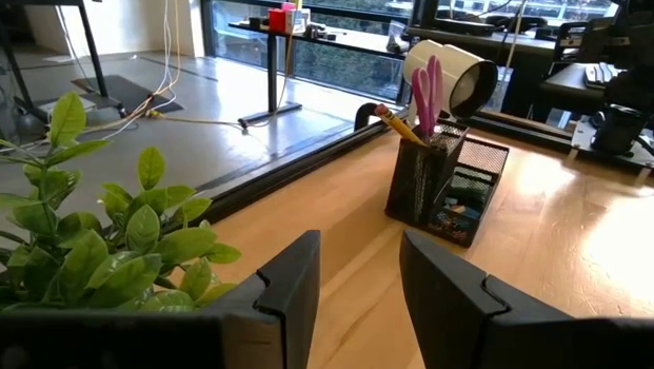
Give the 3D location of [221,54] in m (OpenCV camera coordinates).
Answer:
(-1.486, -1.838, 4.830)

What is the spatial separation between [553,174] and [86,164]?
96.50 inches

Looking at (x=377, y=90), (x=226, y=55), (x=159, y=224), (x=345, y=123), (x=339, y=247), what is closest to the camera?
(x=159, y=224)

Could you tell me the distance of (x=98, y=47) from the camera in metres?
4.15

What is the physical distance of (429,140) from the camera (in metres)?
0.38

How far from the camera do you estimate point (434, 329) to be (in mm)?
80

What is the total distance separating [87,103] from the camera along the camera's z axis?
9.005 feet

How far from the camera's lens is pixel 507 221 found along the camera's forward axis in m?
0.42

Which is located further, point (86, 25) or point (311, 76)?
point (311, 76)

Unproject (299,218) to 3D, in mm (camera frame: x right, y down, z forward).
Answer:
(-31, 39, 386)

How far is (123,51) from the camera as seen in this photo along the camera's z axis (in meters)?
4.40

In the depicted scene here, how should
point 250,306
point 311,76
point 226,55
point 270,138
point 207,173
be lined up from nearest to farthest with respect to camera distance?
point 250,306 < point 207,173 < point 270,138 < point 311,76 < point 226,55

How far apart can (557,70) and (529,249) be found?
88.6 cm

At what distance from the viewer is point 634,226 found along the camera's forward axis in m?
0.44

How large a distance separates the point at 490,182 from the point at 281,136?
8.132 feet

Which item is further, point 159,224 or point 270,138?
point 270,138

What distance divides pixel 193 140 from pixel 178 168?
437 millimetres

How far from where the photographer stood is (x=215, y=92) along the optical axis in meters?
3.67

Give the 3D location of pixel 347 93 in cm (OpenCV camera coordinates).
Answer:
(23.5, -106.1, 398.2)

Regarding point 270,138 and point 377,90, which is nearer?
point 270,138

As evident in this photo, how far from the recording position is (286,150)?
2594 millimetres

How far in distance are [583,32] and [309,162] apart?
430 mm

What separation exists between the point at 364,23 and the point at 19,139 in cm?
298.3
